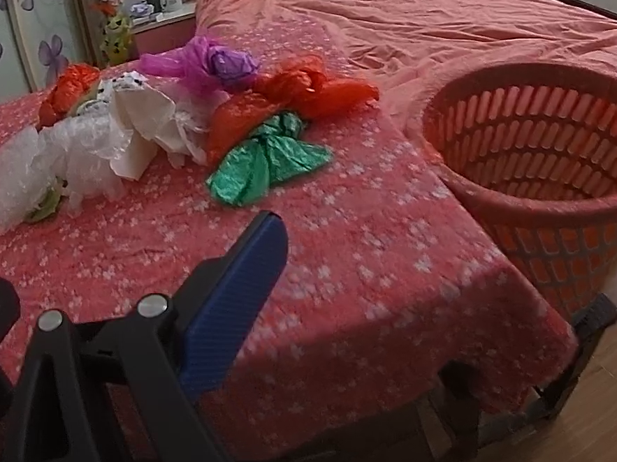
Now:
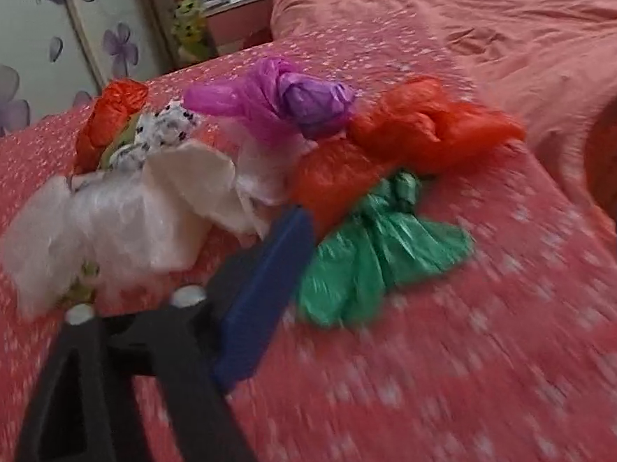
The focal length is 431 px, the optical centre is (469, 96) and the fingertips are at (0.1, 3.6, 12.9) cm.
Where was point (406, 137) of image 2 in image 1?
[290, 85]
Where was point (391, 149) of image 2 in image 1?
[281, 94]
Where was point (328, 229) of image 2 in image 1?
[235, 144]
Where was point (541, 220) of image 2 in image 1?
[382, 146]
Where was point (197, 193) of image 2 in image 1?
[146, 124]
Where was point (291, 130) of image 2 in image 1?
[215, 83]
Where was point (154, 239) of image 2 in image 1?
[116, 146]
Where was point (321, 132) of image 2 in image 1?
[236, 87]
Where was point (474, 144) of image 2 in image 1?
[340, 98]
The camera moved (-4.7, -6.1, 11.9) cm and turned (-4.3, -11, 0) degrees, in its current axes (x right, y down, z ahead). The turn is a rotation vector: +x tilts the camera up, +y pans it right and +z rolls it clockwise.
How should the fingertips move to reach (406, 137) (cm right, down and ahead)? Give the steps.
Match in image 1: (290, 85)
Lens distortion: small
With the camera's turn undone = (290, 85) rotated by (4.3, 11, 0) degrees = (380, 54)
Parallax in y = 54 − 137 = -83 px
Pixels from centre = 54 − 96 = -42 px
Depth = (focal length × move down − pixels from centre × move ahead) ÷ parallax = (431 × (-6.1) − (-42) × 11.9) ÷ (-83) = (-2629.1 − (-499.8)) ÷ (-83) = -2129.3 ÷ (-83) = 25.7 cm
Right of the camera = (x − centre x) × depth ÷ focal length = (406 − 469) × 25.7 ÷ 431 = -3.8 cm
Down from the camera = (y − centre y) × depth ÷ focal length = (137 − 96) × 25.7 ÷ 431 = 2.4 cm
From the fingertips = (right, down, depth) − fingertips = (-3.8, 2.4, 25.7) − (0.1, 3.6, 12.9) = (-3.9, -1.2, 12.8) cm
If I closed now, would that point be between the fingertips? no
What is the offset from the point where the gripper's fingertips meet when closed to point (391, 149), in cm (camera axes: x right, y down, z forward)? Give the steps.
Match in image 1: (281, 94)
Lens distortion: large, but it has little effect on this depth
With the camera's turn undone = (281, 94) rotated by (4.3, 11, 0) degrees = (373, 63)
Parallax in y = 63 − 149 = -86 px
Pixels from centre = 63 − 96 = -33 px
Depth = (focal length × move down − pixels from centre × move ahead) ÷ parallax = (431 × (-6.1) − (-33) × 11.9) ÷ (-86) = (-2629.1 − (-392.7)) ÷ (-86) = -2236.4 ÷ (-86) = 26.0 cm
Right of the camera = (x − centre x) × depth ÷ focal length = (391 − 469) × 26.0 ÷ 431 = -4.7 cm
Down from the camera = (y − centre y) × depth ÷ focal length = (149 − 96) × 26.0 ÷ 431 = 3.2 cm
From the fingertips = (right, down, depth) − fingertips = (-4.7, 3.2, 26.0) − (0.1, 3.6, 12.9) = (-4.8, -0.4, 13.1) cm
If I closed now, would that point be between the fingertips? no
